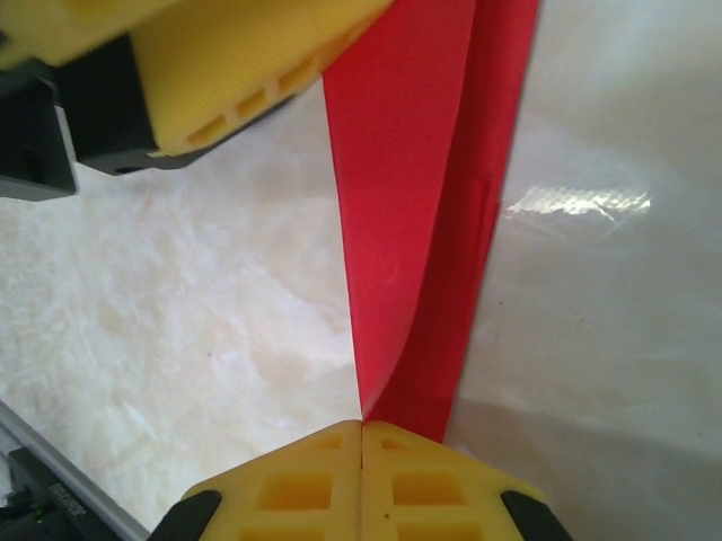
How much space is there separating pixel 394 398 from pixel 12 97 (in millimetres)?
96

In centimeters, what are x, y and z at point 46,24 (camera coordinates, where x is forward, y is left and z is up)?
(4.3, 3.1, 2.5)

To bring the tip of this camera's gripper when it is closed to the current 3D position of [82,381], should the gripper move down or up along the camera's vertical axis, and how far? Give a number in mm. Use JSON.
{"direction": "down", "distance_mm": 20}

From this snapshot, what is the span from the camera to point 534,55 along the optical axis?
0.08 metres

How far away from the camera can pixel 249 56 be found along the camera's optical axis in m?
0.09

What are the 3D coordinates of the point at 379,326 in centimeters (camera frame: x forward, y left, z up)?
(10.7, -0.4, -1.2)

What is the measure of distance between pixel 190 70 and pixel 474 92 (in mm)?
55

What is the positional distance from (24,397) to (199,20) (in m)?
0.32

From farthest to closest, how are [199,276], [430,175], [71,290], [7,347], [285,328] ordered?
1. [7,347]
2. [71,290]
3. [199,276]
4. [285,328]
5. [430,175]

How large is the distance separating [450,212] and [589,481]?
2.27 inches

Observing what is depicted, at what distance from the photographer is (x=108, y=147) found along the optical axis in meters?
0.09

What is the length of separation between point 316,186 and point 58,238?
185 mm

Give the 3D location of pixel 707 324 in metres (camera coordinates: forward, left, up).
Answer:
(0.068, -0.054, -0.008)

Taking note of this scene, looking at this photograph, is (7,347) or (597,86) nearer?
(597,86)

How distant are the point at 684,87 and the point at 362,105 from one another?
60 millimetres

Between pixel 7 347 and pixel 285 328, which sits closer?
pixel 285 328

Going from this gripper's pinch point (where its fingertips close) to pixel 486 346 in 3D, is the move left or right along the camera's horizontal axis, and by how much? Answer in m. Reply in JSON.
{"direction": "right", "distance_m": 0.025}

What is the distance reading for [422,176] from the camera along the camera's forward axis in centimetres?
9.4

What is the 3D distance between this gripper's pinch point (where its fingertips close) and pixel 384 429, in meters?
0.01

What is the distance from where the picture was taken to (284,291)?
126mm

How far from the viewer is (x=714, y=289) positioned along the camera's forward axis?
2.66 inches

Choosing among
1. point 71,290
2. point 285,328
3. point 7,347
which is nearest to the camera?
point 285,328

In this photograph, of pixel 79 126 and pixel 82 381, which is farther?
pixel 82 381

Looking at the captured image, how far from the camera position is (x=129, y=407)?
199 mm

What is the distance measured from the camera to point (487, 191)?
8.6cm

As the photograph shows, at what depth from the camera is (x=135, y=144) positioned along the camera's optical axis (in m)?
0.09

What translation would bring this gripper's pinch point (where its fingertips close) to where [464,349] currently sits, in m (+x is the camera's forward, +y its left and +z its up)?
(0.000, -0.021, 0.020)
